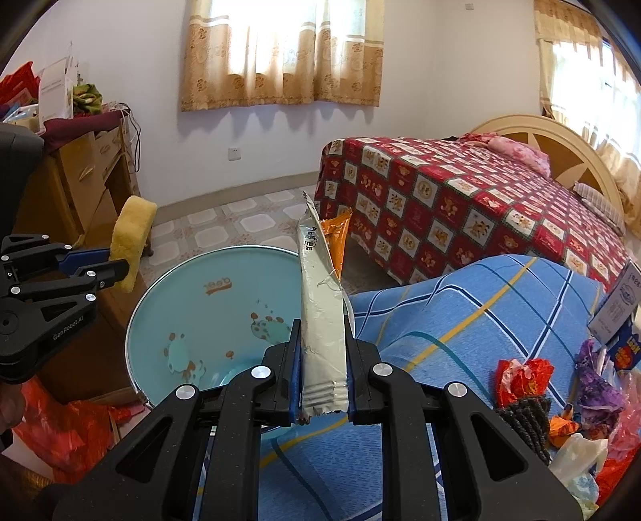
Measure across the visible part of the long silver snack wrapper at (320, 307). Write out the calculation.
Actual span ≈ 1.9 cm
Edges: (301, 308), (344, 307)
Span in the image = sqrt((344 - 301)^2 + (308 - 307)^2) = 43 px
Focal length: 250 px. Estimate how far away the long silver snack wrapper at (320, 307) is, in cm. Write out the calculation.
Distance = focal length * actual span / span in the image = 250 * 1.9 / 43 = 11.0 cm
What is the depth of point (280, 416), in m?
0.059
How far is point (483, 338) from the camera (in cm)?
18.6
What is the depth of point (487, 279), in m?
0.252
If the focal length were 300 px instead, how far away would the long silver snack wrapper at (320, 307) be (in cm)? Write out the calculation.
Distance = focal length * actual span / span in the image = 300 * 1.9 / 43 = 13.3 cm
